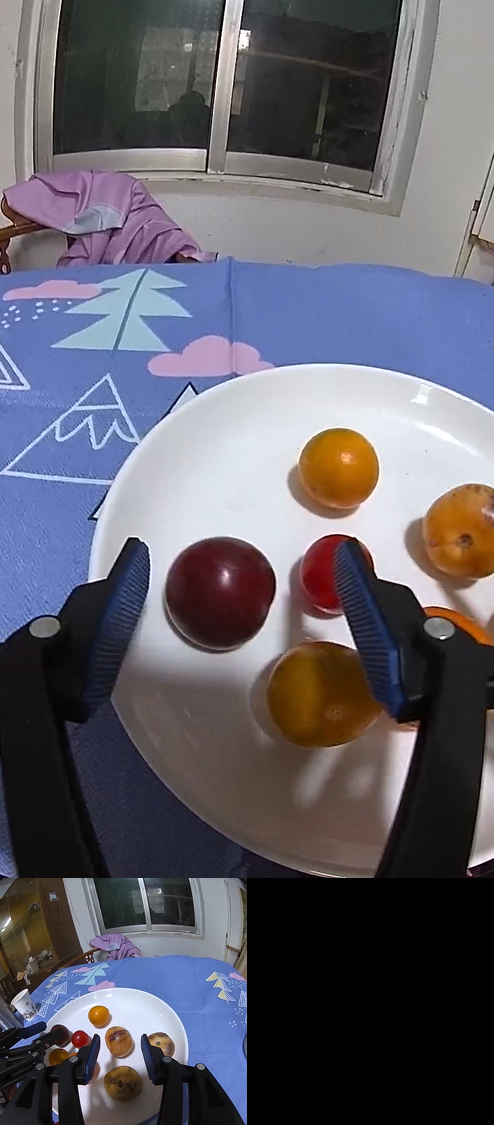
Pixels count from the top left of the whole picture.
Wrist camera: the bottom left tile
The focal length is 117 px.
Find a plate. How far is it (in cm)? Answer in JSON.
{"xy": [139, 1007], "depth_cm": 22.3}
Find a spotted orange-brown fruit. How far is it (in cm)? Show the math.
Pixel: (118, 1041)
Edges: (114, 1026), (124, 1056)
Size in the image = √((124 - 114)² + (1056 - 1026)²) = 32 px
Physical size ≈ 4.4 cm
Depth = focal length · physical size / size in the image = 117 · 4.4 / 32 = 16.1 cm
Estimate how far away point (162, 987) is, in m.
0.28
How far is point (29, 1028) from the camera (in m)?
0.15
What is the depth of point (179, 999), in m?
0.24
